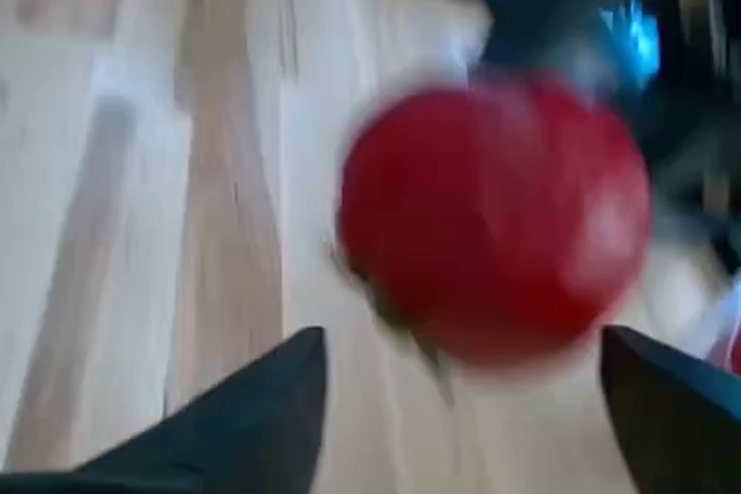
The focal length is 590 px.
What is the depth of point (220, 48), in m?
0.342
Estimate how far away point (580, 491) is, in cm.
26.9
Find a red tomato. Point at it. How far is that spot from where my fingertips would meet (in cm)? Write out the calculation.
Where the fingertips would meet: pixel (476, 353), depth ≈ 10.9 cm
Red tomato: pixel (494, 204), depth ≈ 9.7 cm
Forward = object depth - fingertip depth = 9.7 - 10.9 = -1.2 cm
Right of the fingertips ≈ 0.2 cm
Down from the fingertips ≈ -2.6 cm
Distance = √(forward² + right² + down²) = √((-1.2)² + 0.2² + (-2.6)²) = 2.9 cm
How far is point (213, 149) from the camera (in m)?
0.295
